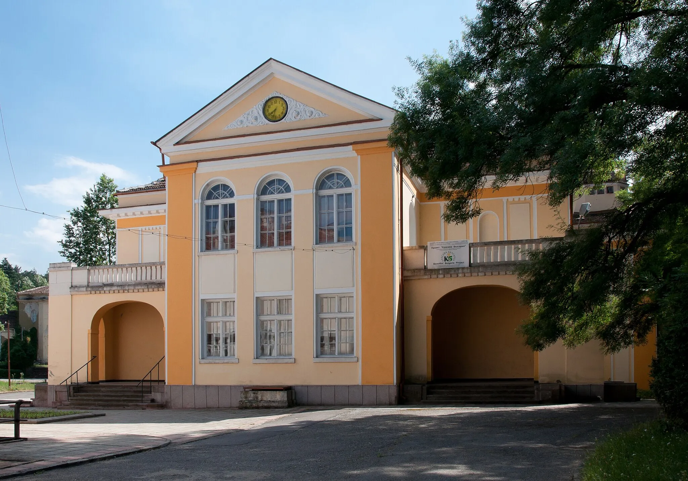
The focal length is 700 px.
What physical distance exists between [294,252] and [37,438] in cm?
924

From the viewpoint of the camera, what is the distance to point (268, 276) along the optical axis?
21.1 meters

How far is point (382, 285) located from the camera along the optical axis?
19969 mm

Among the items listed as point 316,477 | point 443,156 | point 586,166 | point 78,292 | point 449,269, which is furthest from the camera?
point 78,292

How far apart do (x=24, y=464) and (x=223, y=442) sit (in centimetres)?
382

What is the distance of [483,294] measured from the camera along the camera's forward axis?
922 inches

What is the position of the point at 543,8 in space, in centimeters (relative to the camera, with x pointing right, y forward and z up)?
(383, 1342, 445)

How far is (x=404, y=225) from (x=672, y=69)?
11889 millimetres

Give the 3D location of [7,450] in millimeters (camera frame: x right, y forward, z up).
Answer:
(-5670, 11805, -3541)

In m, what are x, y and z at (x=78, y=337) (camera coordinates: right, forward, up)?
(-9.23, 24.33, -3.37)

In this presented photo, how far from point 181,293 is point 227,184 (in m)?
3.71

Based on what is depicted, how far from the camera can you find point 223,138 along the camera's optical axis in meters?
21.9

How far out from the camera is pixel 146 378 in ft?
84.8

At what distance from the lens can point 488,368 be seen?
23.0 metres

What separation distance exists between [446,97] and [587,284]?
460 centimetres

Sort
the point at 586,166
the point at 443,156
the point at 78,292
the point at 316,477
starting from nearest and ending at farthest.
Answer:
the point at 316,477 → the point at 586,166 → the point at 443,156 → the point at 78,292

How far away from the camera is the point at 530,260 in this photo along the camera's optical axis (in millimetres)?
15984

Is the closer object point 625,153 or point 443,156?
point 625,153

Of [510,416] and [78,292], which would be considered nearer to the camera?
[510,416]

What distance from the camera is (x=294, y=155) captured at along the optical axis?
832 inches

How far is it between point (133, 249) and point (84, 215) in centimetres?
2113

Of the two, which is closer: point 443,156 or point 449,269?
point 443,156

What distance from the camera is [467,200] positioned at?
14.7 m
